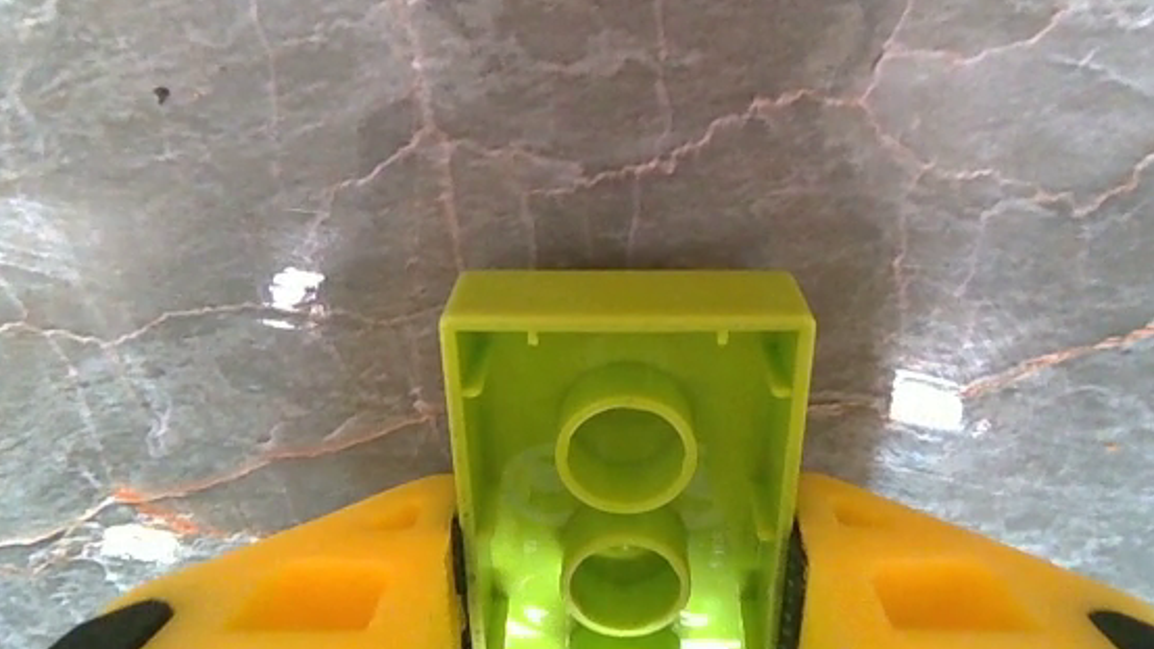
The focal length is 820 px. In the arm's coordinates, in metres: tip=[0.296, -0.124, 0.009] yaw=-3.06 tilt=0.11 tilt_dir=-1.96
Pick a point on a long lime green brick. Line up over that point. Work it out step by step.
Long lime green brick: pixel (627, 405)
Spot straight below the gripper: (624, 518)
Error right in the image ≈ 0.000 m
Error up in the image ≈ 0.022 m
Image right, in the arm's axes = (cos(yaw), sin(yaw)) = (cos(-3.06), sin(-3.06)) = (-0.997, -0.082)
Image up, in the arm's axes = (-sin(yaw), cos(yaw)) = (0.082, -0.997)
Move = error right * image right + error up * image up = 0.000 * (-0.997, -0.082) + 0.022 * (0.082, -0.997) = (0.002, -0.022) m
Target = tip + move = (0.296, -0.124) + (0.002, -0.022) = (0.298, -0.146) m
Length of the move = sqrt(0.002^2 + (-0.022)^2) = 0.022 m
Lined up before moving (within 0.02 m)? 0.022 >= 0.02, so no
